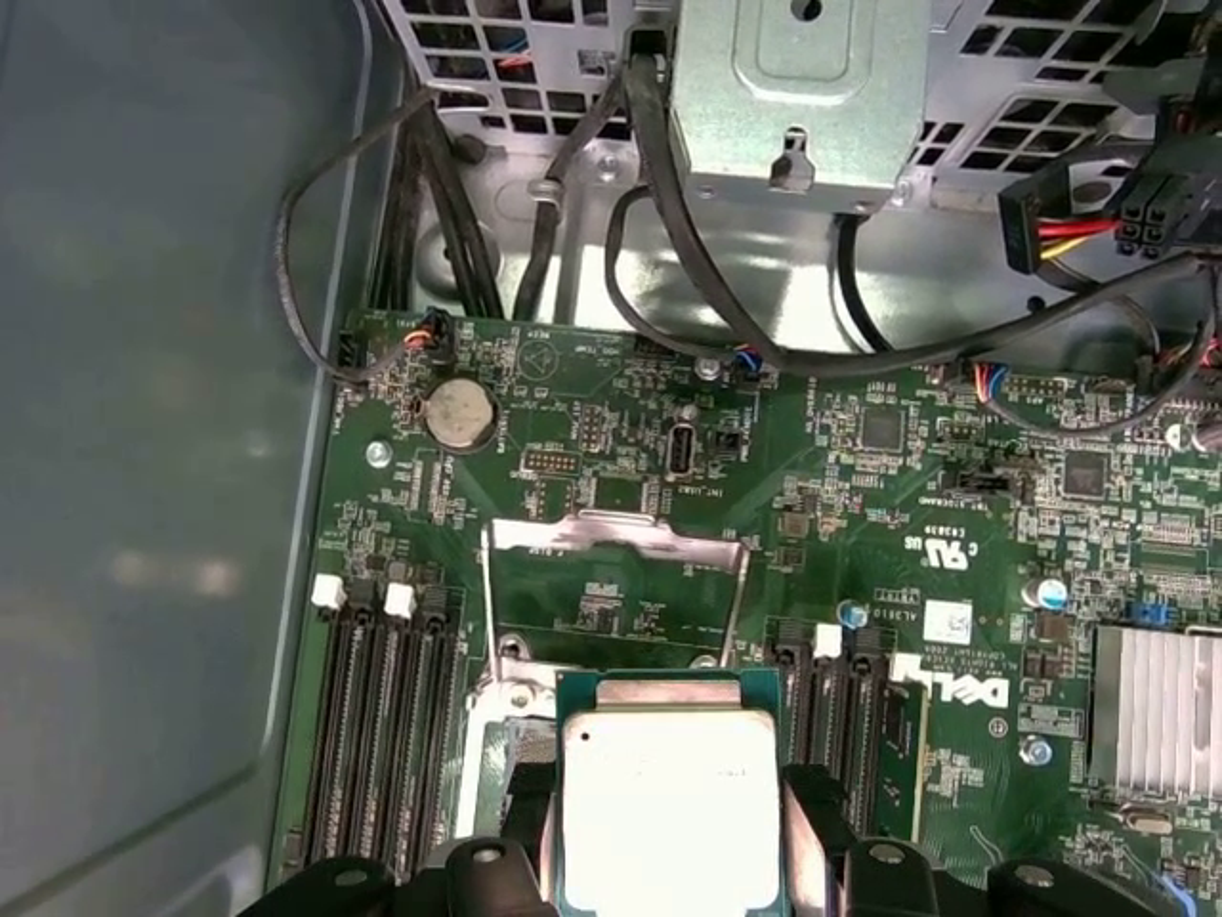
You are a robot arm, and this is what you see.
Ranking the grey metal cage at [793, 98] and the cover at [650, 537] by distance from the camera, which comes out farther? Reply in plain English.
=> Of the grey metal cage at [793, 98] and the cover at [650, 537], the one with the larger depth is the cover.
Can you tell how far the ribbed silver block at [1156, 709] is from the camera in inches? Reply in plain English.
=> The ribbed silver block at [1156, 709] appears at a camera distance of 8 inches.
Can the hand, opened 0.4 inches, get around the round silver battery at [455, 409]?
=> Nope
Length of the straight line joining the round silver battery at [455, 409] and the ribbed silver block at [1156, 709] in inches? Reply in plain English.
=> A straight line from the round silver battery at [455, 409] to the ribbed silver block at [1156, 709] would be 8 inches long.
